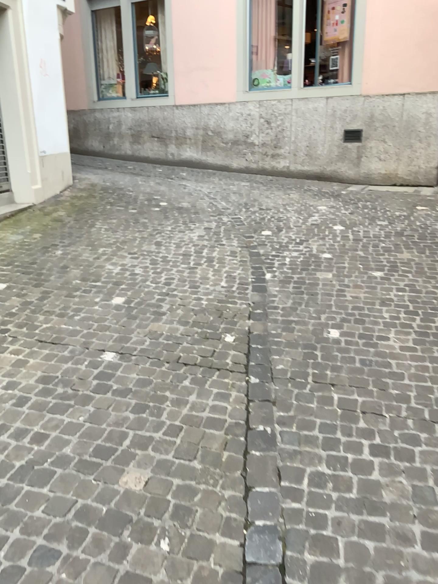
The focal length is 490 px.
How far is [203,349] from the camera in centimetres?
291

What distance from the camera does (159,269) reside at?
13.5ft

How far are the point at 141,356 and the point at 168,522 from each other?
1.19 meters

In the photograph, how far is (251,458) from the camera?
6.74ft

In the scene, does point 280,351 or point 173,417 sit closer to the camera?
point 173,417

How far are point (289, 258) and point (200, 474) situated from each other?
8.80ft

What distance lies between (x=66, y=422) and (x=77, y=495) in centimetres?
47

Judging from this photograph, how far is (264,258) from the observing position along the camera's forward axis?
4363 mm

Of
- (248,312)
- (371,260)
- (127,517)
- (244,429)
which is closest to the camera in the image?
(127,517)

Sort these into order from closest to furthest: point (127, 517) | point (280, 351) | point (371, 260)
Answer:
point (127, 517)
point (280, 351)
point (371, 260)

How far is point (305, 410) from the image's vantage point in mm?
2338

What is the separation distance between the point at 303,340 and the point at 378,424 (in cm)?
86

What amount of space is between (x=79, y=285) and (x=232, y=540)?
2.56 m

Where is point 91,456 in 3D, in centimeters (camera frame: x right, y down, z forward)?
(-53, 71, 205)

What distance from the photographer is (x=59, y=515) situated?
1.76 meters

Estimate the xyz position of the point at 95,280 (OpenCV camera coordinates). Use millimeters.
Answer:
(-973, -40, 3887)

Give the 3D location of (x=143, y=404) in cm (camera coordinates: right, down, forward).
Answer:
(-36, 58, 240)

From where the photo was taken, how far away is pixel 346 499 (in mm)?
1829

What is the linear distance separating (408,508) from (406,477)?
0.52 ft

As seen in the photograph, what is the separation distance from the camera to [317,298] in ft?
11.7

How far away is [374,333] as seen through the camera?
10.0ft

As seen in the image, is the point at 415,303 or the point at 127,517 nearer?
the point at 127,517

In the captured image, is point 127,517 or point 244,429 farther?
point 244,429
